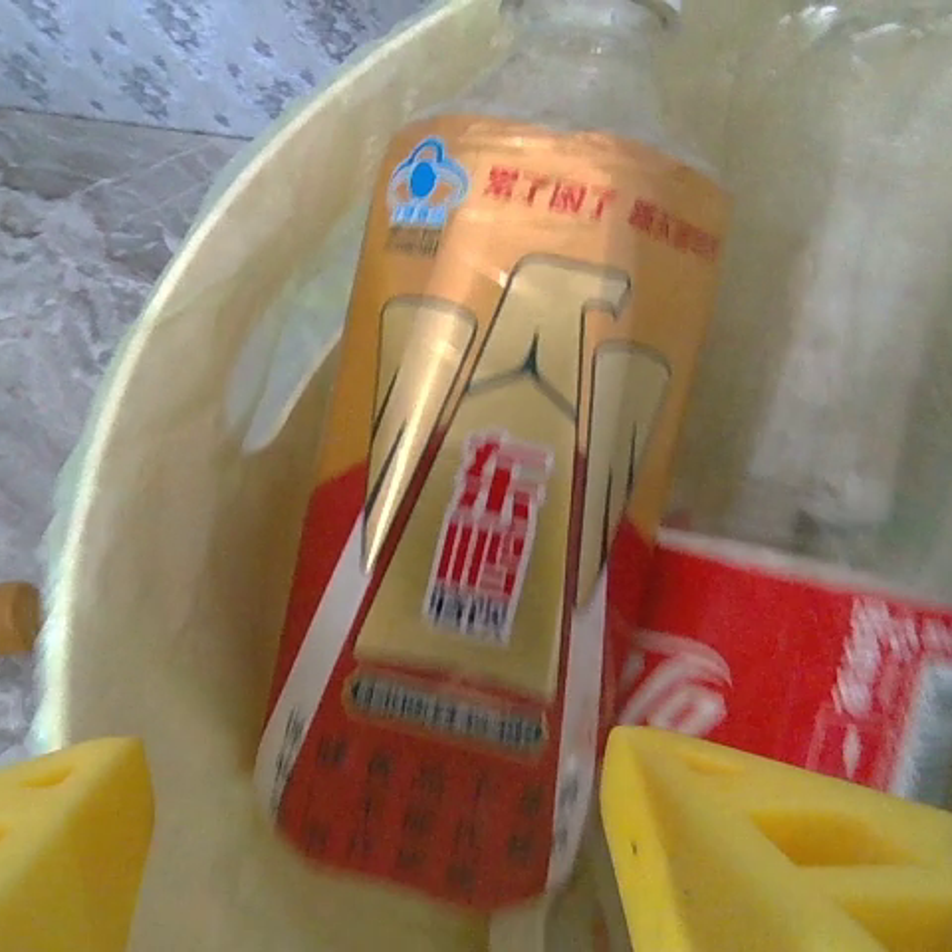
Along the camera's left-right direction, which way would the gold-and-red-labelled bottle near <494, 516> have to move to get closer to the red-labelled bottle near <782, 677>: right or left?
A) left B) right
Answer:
B) right
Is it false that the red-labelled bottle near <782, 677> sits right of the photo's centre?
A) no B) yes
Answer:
A) no
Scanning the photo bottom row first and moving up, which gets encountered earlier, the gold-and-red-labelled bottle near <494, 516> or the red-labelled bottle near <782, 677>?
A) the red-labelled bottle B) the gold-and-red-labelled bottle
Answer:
A) the red-labelled bottle
